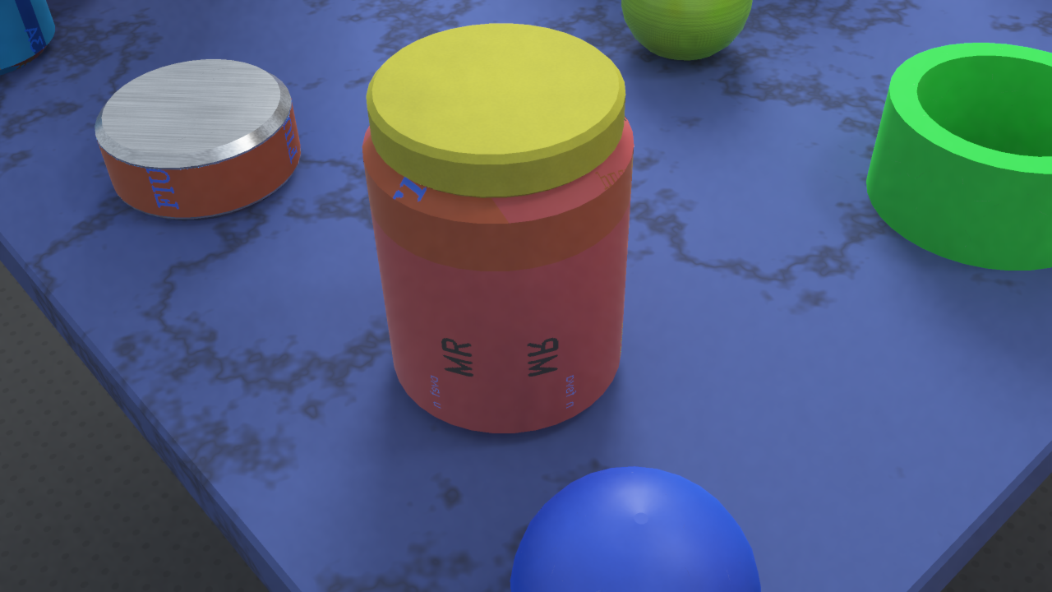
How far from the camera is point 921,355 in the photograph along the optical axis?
0.391m

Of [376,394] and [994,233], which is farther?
[994,233]

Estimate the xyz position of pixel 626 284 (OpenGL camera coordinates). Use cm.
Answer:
(4.0, 0.4, -42.3)

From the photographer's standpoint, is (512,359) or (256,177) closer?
(512,359)

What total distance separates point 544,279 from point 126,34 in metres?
0.377

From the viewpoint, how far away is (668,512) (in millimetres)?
262

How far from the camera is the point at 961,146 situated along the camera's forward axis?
1.333 feet

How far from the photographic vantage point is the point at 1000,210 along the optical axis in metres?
0.407

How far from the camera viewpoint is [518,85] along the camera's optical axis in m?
0.314

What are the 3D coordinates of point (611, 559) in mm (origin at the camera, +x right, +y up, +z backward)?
(21, -64, -254)

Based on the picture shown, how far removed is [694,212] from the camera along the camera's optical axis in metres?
0.457

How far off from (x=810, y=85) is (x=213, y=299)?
309 millimetres

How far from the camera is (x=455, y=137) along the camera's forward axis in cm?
29.4

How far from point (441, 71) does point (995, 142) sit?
11.44 inches

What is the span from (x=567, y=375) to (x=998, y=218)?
0.622 ft

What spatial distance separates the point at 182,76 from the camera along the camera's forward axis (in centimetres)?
48.1

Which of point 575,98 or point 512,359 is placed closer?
point 575,98
